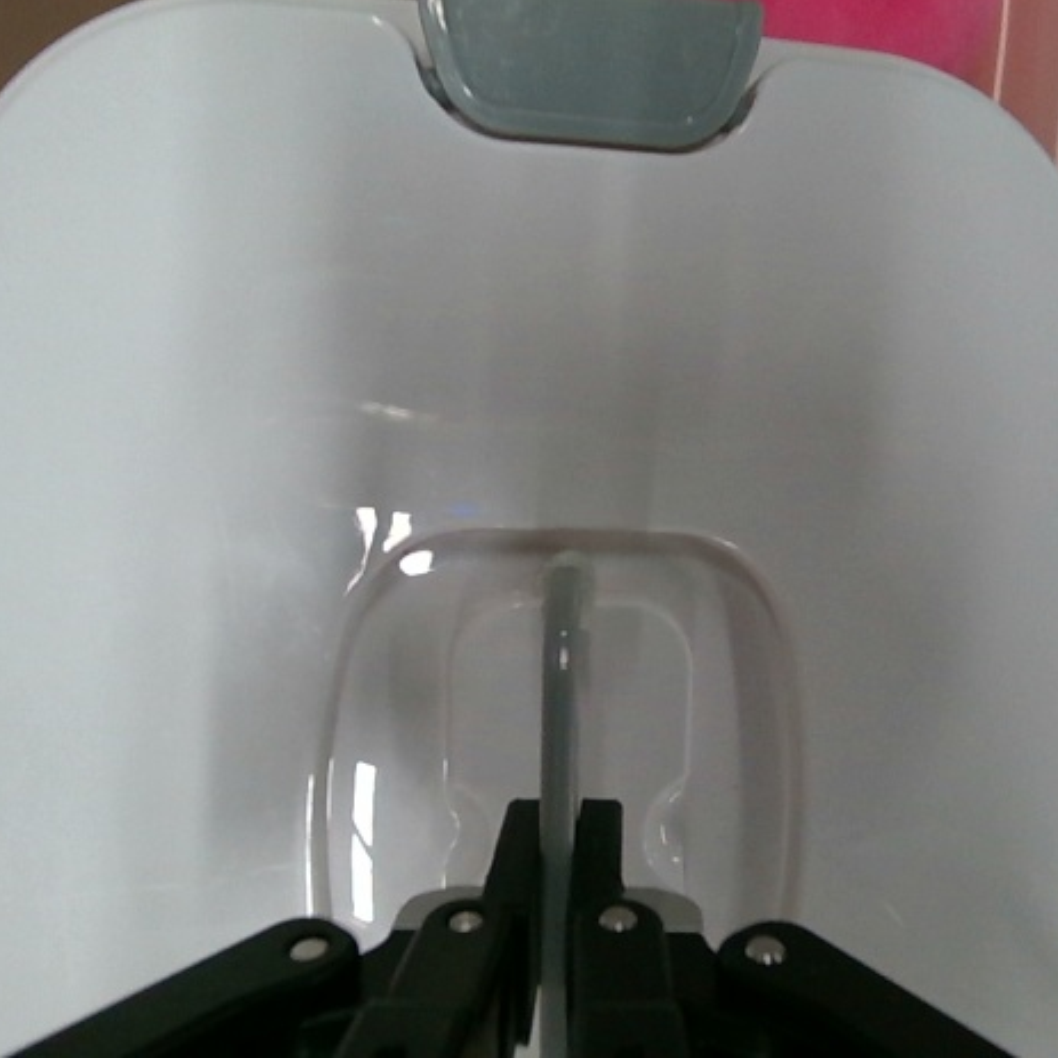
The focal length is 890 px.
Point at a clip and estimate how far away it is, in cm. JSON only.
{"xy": [588, 65], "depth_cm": 16.6}
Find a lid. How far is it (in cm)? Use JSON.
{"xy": [156, 421], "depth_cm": 17.4}
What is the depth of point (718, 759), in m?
0.199
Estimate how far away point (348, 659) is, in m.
0.186
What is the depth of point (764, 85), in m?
0.178
